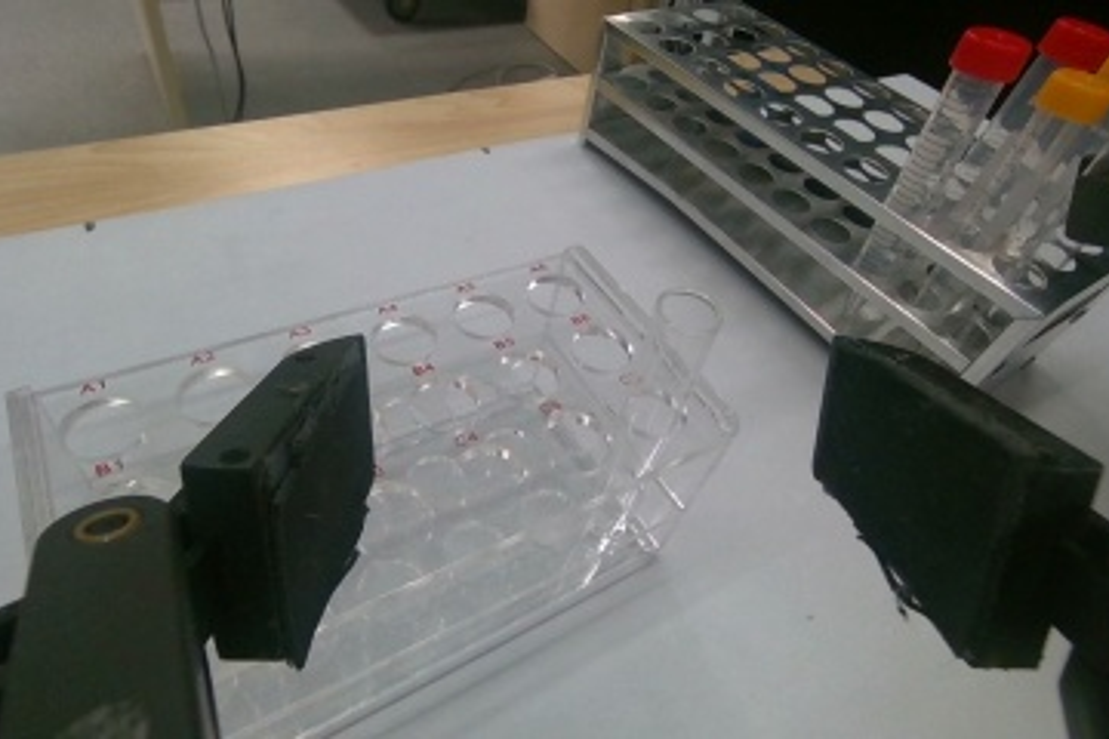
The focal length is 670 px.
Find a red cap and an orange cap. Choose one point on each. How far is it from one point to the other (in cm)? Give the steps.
Red cap: pixel (990, 53), depth ≈ 21.6 cm
Orange cap: pixel (1076, 96), depth ≈ 22.1 cm
Offset across the image ≈ 3.4 cm
Depth offset = 22.1 − 21.6 = 0.5 cm
Straight-line distance = √(offset across the image² + depth offset²) = √(3.4² + 0.5²) = 3.4 cm
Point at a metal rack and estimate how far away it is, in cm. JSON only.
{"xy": [750, 127], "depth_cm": 29.4}
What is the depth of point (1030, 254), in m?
0.25
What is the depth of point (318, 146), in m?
0.40
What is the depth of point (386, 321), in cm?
18.1
